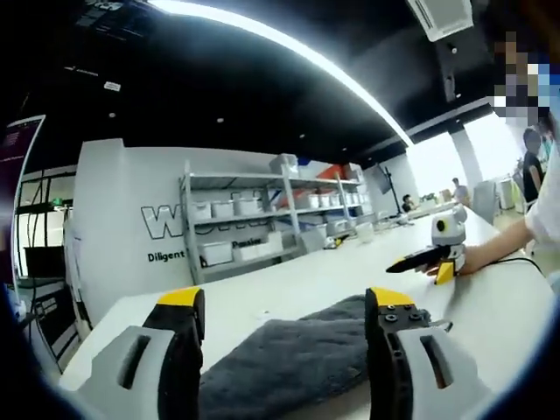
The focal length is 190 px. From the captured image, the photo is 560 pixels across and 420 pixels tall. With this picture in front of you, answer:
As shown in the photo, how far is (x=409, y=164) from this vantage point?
5.04 meters

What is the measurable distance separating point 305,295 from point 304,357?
0.34 m

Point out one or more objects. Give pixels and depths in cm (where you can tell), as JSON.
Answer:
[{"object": "towel", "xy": [289, 359], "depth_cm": 14.5}, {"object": "cable", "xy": [513, 259]}]

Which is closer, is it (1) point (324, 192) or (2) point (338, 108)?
(2) point (338, 108)

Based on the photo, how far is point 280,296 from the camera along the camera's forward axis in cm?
50.7

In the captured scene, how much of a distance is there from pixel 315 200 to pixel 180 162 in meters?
2.35

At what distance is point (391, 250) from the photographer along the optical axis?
71.4 centimetres

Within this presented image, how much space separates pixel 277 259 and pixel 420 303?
2.94m

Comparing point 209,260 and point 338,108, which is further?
point 338,108

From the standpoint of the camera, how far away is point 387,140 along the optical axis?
172.17 inches

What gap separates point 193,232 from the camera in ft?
5.96

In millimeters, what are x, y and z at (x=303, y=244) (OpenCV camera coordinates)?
(279, 502, 2596)

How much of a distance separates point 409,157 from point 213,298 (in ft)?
21.87

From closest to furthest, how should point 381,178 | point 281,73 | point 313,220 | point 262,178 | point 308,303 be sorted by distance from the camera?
point 308,303
point 281,73
point 381,178
point 262,178
point 313,220

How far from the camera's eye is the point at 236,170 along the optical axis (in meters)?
3.06

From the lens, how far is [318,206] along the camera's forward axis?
3312mm

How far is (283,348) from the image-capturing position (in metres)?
0.16

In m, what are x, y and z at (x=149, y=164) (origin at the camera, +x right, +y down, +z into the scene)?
(-1.953, -0.642, 2.135)
